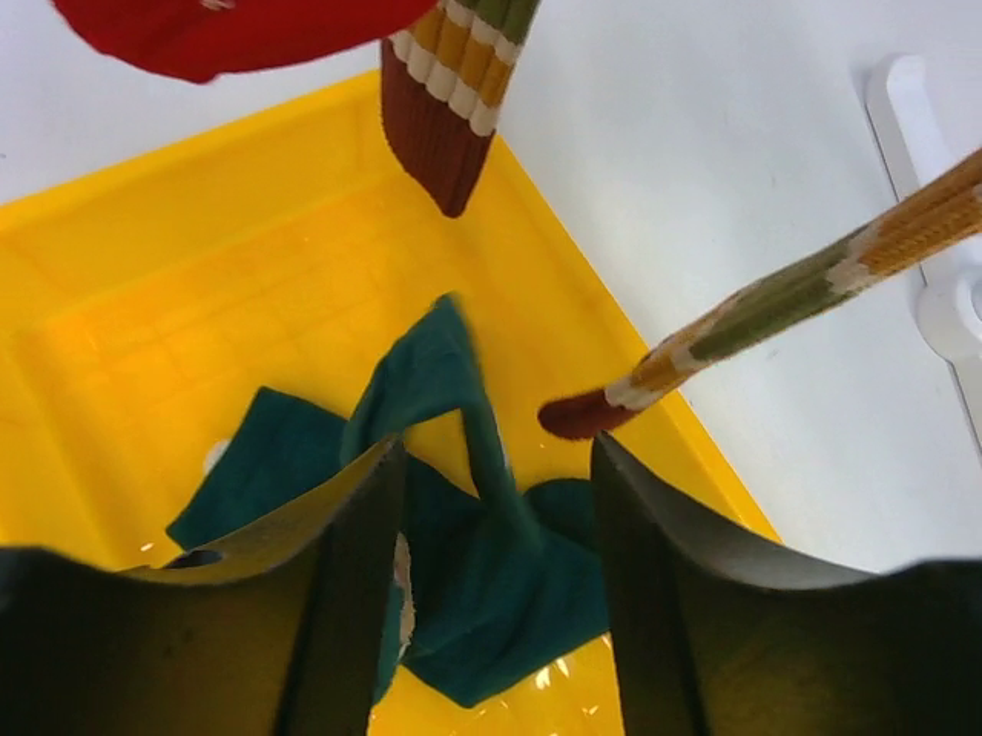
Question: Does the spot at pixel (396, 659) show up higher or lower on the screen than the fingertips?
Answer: lower

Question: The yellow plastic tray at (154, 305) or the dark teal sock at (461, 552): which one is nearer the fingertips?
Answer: dark teal sock

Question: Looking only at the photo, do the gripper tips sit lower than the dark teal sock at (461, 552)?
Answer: no

